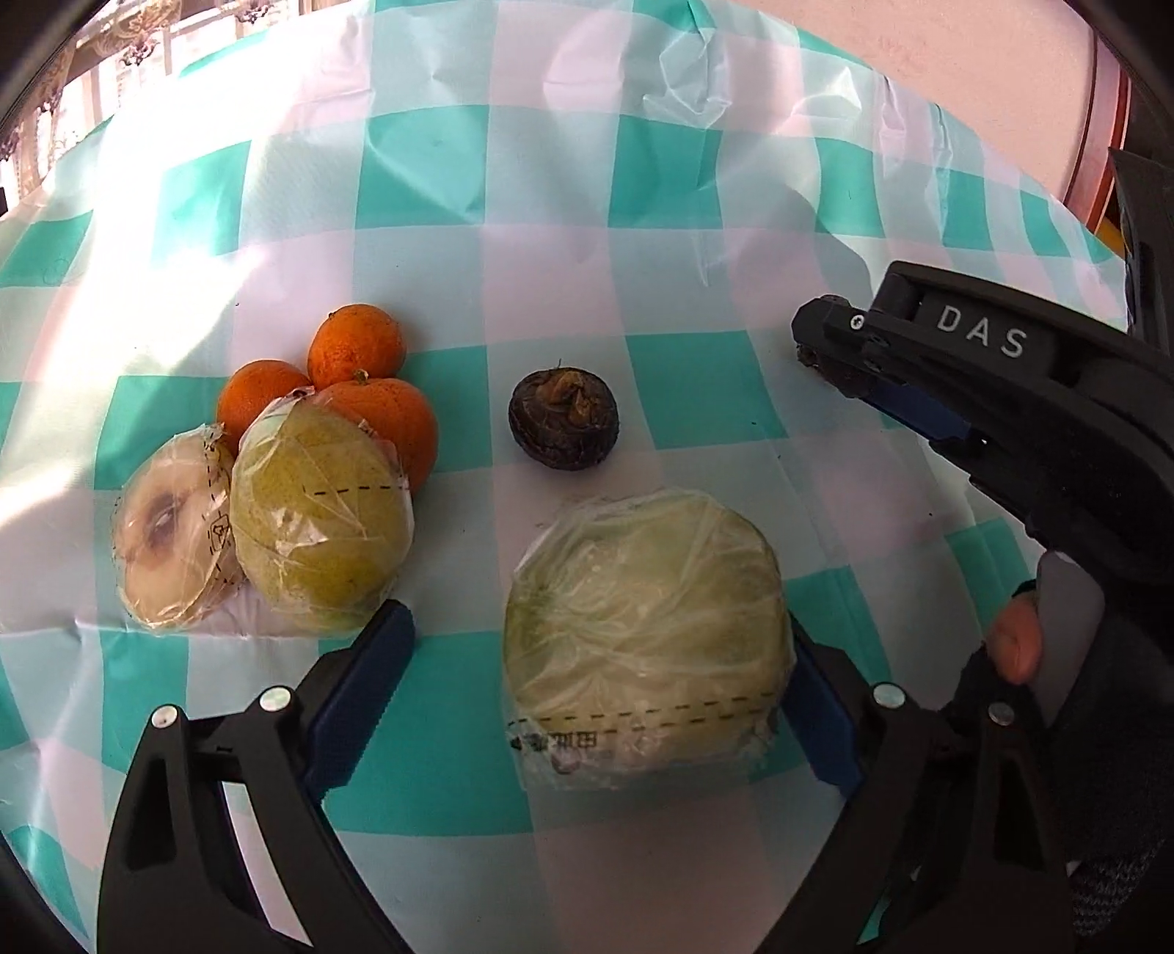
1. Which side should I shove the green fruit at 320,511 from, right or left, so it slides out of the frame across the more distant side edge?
left
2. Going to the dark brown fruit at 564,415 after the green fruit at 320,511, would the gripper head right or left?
right
